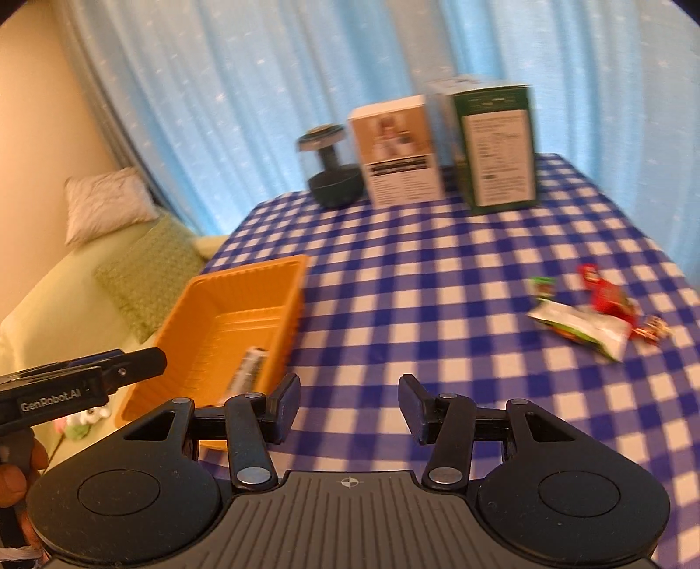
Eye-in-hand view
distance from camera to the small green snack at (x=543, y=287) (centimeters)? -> 33.4 cm
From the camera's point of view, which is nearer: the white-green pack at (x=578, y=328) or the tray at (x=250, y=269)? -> the white-green pack
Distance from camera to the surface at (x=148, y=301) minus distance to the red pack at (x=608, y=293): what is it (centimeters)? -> 83.0 cm
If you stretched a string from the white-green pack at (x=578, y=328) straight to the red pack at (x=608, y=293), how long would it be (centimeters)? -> 5.7 cm
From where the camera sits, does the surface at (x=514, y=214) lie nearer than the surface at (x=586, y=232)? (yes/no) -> no
